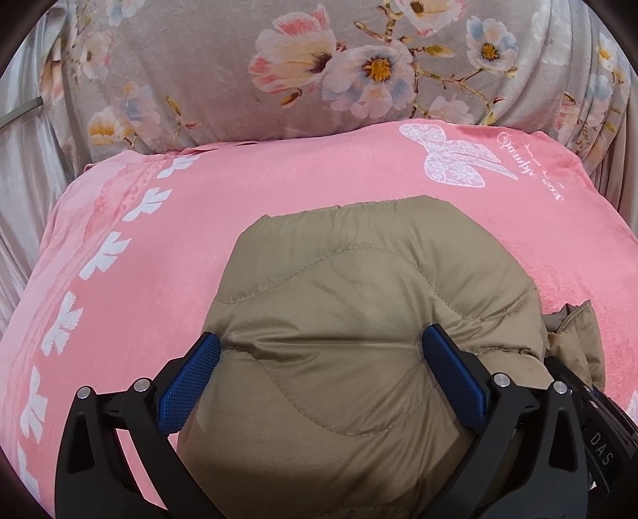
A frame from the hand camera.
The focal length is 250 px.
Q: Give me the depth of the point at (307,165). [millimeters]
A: 392 millimetres
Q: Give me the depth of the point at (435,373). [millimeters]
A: 87 millimetres
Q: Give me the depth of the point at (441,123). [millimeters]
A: 484 millimetres
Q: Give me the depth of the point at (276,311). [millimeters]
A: 108 millimetres
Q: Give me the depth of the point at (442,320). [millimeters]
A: 105 millimetres
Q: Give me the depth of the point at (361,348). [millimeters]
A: 100 millimetres
